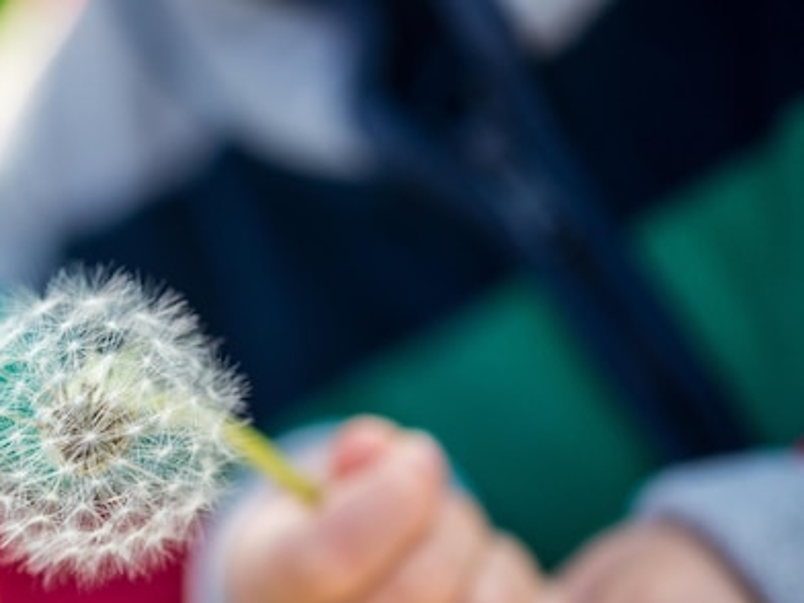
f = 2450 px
Q1. Please compare the spot at pixel [382, 33] and the white dandelion seed at pixel [93, 425] and say which is nearer to the camera.
A1. The white dandelion seed at pixel [93, 425] is nearer.

Q2. Camera distance of the dandelion stem at pixel [271, 462] (metres)?
A2. I'd estimate 0.352 m.

Q3. Determine whether the spot at pixel [44, 511] is positioned at a distance of less than 0.7 m from the camera. Reply YES or NO.
A3. YES

Q4. From the camera's point of view, which is nearer: the spot at pixel [50, 312] or the spot at pixel [624, 378]?
A4. The spot at pixel [50, 312], it seems.

Q5. How far is it from the spot at pixel [44, 511] over to the white dandelion seed at pixel [93, 425] (metres)?
A5. Close to 0.016 m.

Q6. Checking: how far is the dandelion stem at pixel [271, 462] from the spot at pixel [382, 33] (metres)?
A6. Just about 0.181 m.

Q7. How far apart, point to point, are the spot at pixel [50, 312] and the spot at pixel [624, 378] (metres)?
A7. Close to 0.161 m.

